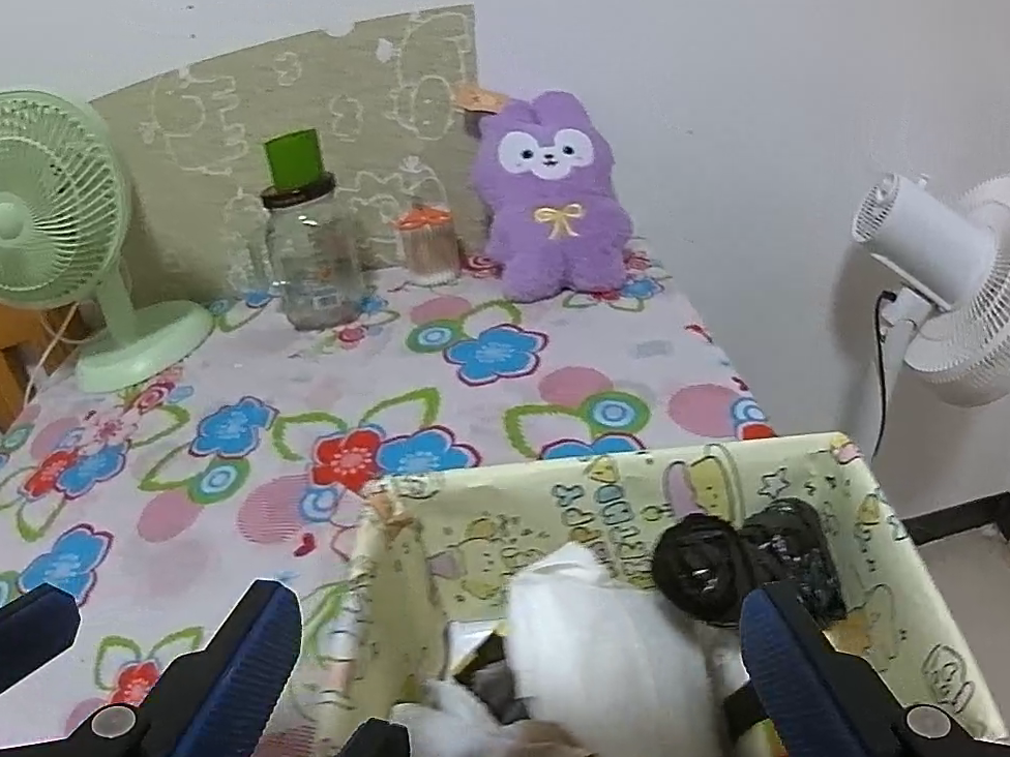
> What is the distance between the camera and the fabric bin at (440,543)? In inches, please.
10.2 inches.
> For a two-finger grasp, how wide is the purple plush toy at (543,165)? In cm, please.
11.9 centimeters.
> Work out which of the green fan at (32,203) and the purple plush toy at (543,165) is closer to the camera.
The green fan.
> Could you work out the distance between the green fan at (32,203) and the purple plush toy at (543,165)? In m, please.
0.465 meters.
